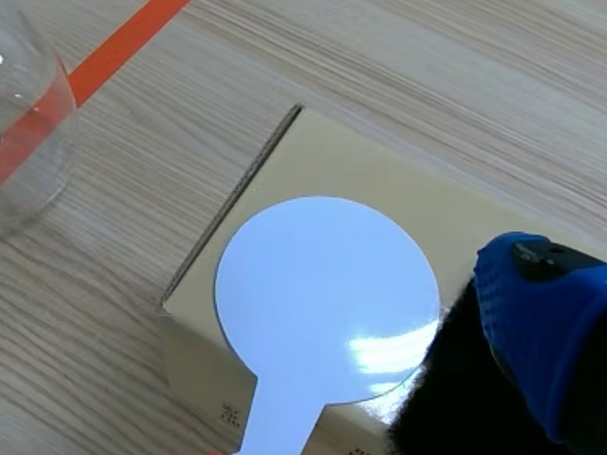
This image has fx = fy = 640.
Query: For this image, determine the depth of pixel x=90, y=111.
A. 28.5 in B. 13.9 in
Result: B
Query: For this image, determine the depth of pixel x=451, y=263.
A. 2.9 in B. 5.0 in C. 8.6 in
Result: C
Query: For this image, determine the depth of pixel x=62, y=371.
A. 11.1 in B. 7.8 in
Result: A
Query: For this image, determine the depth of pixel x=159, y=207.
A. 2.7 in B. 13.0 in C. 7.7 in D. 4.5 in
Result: B
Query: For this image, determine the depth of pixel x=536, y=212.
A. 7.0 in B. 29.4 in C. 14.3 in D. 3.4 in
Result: C
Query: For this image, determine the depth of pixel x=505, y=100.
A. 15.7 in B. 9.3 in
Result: A
